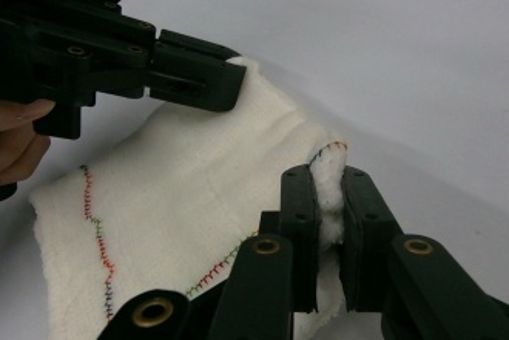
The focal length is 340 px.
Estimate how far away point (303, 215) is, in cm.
7.8
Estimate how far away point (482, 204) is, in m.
0.12
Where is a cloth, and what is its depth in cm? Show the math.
Position in the image: (148, 218)
Edge pixels: (43, 260), (328, 130)
Size in pixels = sqrt((328 - 43)^2 + (260 - 130)^2) = 313 px
Physical size ≈ 14.5 cm
Distance = focal length * physical size / size in pixels = 340 * 14.5 / 313 = 15.8 cm
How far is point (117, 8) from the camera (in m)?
0.17
